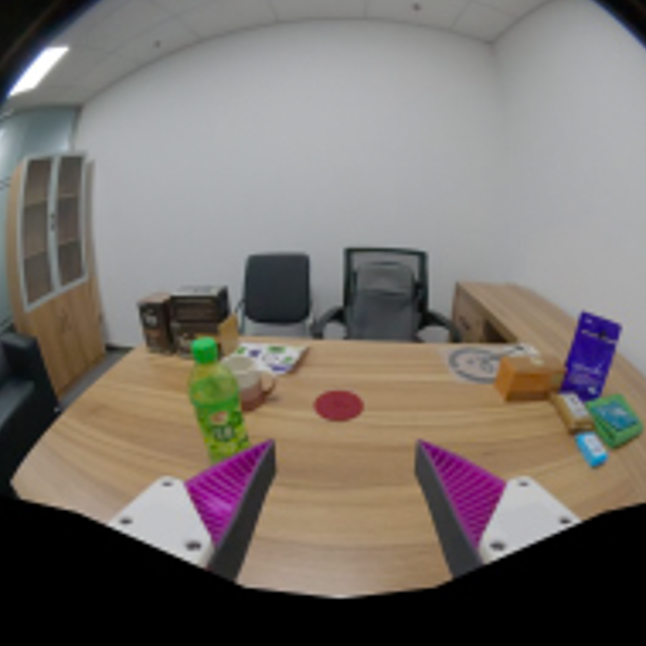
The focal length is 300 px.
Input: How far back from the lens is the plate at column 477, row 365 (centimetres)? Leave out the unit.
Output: 65.0
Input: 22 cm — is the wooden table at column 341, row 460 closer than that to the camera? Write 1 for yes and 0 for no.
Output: 0
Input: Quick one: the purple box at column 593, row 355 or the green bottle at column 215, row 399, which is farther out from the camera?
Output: purple box
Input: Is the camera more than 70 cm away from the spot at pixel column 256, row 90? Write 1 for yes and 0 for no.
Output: 1
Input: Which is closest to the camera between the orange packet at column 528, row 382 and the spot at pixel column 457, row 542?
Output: spot at pixel column 457, row 542
